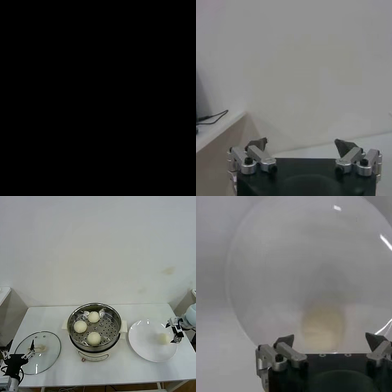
range the plate at [316, 265] to the surface at [375, 204] (cm) = 17.0
Distance (the surface at [387, 304], the surface at [275, 325]) (cm) = 21.6
spatial distance the surface at [253, 306] to the surface at [221, 264] (cm) = 8.3
Euclidean the surface at [317, 301]–the surface at [231, 257] (cm) = 15.4
the plate at [316, 265] z-depth (cm) = 31.2
camera-to-surface at [387, 304] distance (cm) = 31.6
depth reading for the surface at [317, 301] (cm) = 31.5
